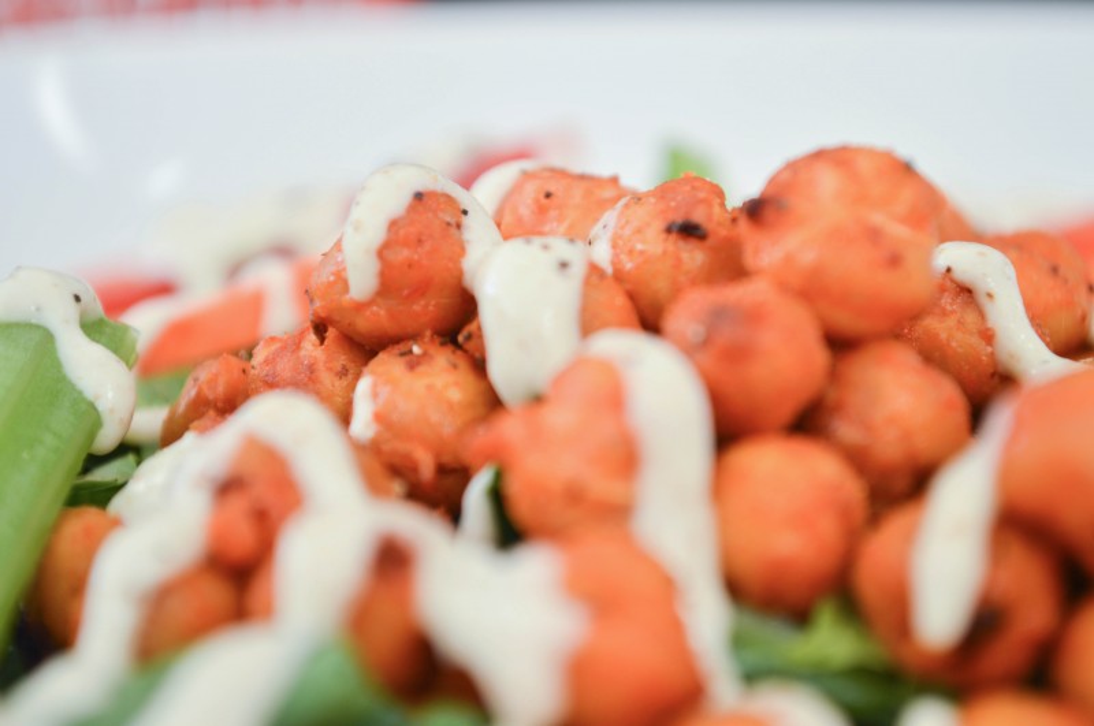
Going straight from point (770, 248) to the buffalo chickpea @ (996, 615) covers 2.5 cm.
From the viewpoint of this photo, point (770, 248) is 10.3 cm away.
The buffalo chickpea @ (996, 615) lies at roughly 9.2 cm from the camera.
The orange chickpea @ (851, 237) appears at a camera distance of 10.2 cm.
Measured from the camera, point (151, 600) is 9.7 cm away.
